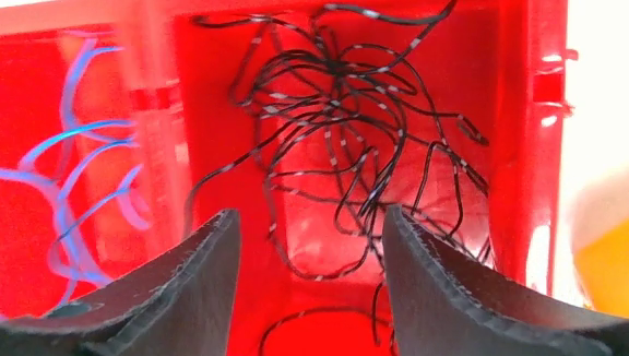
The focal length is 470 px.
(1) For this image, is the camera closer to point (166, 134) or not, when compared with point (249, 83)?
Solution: yes
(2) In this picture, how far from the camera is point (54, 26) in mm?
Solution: 151 mm
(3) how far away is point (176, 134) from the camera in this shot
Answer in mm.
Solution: 154 mm
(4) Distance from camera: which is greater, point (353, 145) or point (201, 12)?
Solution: point (353, 145)
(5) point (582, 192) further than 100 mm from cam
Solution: yes
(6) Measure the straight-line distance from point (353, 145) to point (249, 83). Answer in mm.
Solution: 53 mm
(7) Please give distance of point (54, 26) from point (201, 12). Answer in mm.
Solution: 54 mm
